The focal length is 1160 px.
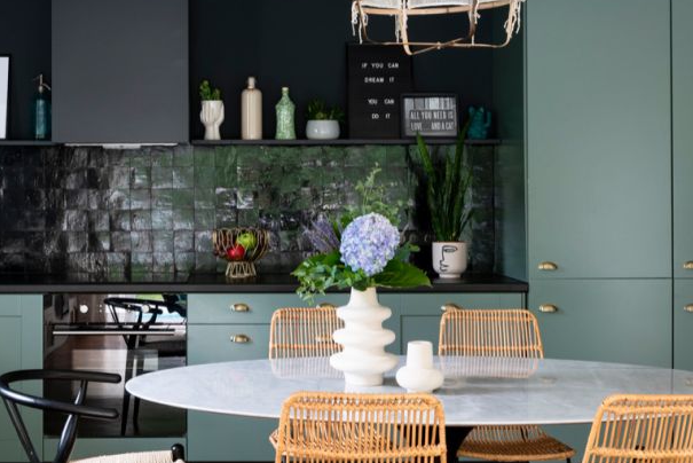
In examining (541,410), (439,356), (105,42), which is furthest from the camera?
(105,42)

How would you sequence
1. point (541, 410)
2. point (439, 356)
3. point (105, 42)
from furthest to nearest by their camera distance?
point (105, 42) → point (439, 356) → point (541, 410)

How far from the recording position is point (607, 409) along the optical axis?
8.95 ft

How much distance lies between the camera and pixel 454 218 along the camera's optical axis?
5.46 m

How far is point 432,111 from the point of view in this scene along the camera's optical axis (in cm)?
567

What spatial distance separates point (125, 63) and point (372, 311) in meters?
2.38

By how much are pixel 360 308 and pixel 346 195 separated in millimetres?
2412

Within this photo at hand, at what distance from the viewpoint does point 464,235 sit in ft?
19.0

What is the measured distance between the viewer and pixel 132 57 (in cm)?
520

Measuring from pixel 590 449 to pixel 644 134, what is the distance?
9.12ft

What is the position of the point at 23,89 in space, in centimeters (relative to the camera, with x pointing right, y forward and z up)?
(-158, 556, 70)

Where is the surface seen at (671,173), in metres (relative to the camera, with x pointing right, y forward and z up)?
(1.42, 5.28, 0.26)

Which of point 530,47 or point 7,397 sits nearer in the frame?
point 7,397

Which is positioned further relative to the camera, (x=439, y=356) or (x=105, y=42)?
(x=105, y=42)

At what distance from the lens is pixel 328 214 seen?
18.6 feet

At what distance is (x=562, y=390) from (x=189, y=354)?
2131 mm

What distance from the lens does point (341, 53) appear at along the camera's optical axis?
5721 millimetres

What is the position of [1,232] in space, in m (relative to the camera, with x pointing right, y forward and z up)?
(-1.69, 5.54, 0.00)

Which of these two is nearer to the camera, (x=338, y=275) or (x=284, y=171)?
(x=338, y=275)

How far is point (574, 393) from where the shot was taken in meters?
3.23

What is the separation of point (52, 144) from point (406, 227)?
5.81 ft

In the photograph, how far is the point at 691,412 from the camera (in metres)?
2.80

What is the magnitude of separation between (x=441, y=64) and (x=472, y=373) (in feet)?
8.22
